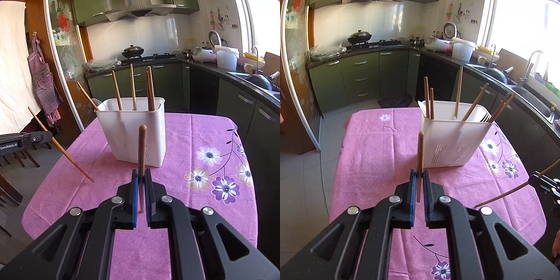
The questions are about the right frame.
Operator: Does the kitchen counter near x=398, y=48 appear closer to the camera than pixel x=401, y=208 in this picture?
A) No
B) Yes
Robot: A) No
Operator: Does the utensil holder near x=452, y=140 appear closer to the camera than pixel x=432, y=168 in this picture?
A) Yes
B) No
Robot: A) Yes
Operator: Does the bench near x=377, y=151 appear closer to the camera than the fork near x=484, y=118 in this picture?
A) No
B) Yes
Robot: A) No
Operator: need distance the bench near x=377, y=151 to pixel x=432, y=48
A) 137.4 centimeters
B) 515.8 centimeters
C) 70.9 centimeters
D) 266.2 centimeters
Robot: A) 137.4 centimeters
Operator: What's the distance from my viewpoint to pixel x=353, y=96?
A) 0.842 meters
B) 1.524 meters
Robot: B) 1.524 meters
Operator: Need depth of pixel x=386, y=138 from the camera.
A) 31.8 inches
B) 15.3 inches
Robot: B) 15.3 inches
